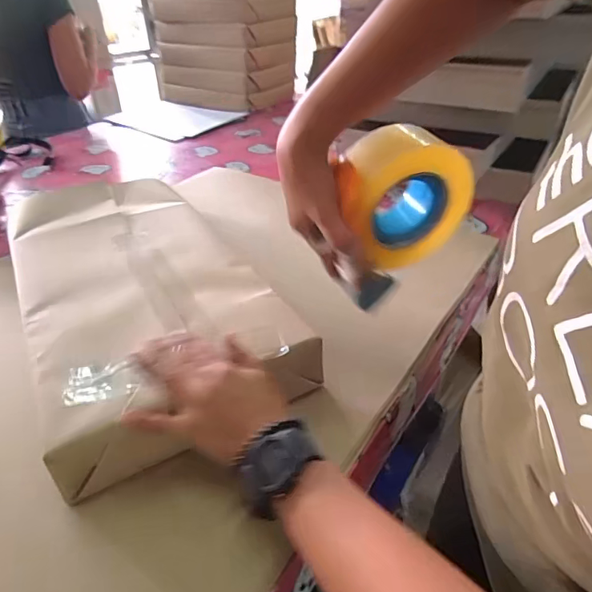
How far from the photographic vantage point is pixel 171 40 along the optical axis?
1395mm

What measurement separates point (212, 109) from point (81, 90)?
459 millimetres

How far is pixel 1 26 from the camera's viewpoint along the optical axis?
1.241 metres

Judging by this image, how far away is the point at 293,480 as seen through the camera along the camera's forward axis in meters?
0.317

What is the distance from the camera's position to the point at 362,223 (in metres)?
0.380

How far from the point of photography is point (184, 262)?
1.852 feet

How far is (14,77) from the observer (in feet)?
4.314

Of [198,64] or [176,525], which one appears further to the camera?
[198,64]

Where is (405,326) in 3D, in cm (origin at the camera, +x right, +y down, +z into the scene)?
(16.1, 4.4, 67.5)

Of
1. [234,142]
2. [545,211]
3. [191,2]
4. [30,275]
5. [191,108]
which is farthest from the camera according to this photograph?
[191,108]

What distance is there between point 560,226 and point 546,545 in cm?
18.5

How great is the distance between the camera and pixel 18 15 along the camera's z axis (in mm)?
1254

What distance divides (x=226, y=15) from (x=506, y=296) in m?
1.286

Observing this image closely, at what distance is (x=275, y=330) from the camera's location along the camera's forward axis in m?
0.461

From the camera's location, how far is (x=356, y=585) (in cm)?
25.0

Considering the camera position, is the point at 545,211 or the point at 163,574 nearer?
the point at 545,211

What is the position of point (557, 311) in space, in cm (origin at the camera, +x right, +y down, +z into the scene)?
(12.1, 0.7, 21.5)

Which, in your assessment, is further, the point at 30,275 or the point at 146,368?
the point at 30,275

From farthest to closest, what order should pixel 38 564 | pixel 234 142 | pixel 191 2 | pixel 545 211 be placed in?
pixel 191 2 > pixel 234 142 > pixel 38 564 > pixel 545 211

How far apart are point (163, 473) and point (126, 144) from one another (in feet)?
3.362

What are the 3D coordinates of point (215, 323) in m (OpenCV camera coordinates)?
(-0.082, 0.028, 0.465)

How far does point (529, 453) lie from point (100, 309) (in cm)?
41.7

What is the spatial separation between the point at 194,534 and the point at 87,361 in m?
0.183
